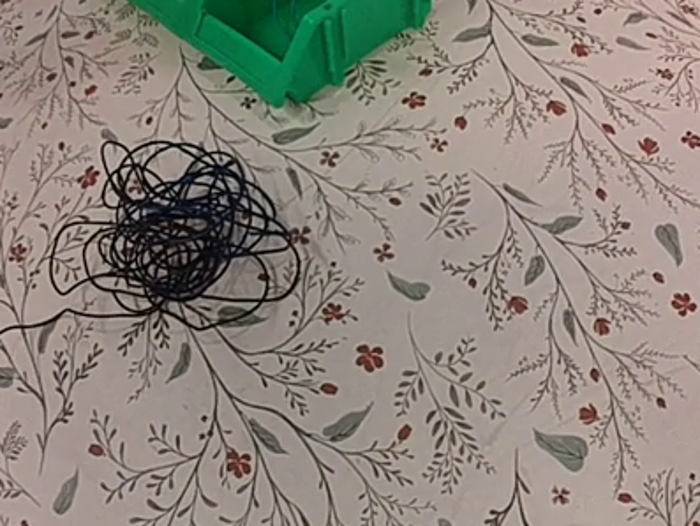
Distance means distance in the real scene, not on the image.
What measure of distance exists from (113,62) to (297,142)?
20.6 cm

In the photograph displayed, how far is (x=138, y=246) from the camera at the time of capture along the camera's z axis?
0.378 metres

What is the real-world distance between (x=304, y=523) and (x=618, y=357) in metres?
0.204

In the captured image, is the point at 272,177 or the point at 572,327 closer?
the point at 572,327

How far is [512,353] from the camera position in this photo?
13.17 inches

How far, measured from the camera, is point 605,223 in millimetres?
370

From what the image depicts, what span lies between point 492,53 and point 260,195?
21.5 centimetres

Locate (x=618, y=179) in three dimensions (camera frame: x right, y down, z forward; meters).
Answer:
(0.184, -0.061, 0.385)

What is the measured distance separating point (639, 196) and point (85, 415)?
38.9 cm

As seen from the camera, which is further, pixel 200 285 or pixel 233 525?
pixel 200 285

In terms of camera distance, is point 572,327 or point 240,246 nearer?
point 572,327

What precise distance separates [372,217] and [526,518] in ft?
0.674

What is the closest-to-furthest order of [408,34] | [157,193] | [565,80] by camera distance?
[157,193], [565,80], [408,34]

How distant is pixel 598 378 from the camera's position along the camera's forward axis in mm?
322

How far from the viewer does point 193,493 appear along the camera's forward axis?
1.026ft

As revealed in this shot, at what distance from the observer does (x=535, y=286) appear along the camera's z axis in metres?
0.353

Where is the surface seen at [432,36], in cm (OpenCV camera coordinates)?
(6.4, -18.5, 46.3)

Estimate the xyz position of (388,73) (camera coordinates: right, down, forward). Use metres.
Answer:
(0.028, -0.146, 0.446)

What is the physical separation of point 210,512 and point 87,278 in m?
0.176

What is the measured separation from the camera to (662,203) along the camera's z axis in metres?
0.373

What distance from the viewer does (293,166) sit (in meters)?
0.410

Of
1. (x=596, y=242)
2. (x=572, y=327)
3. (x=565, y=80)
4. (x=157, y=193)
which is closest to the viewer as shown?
(x=572, y=327)

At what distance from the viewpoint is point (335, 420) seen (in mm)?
326
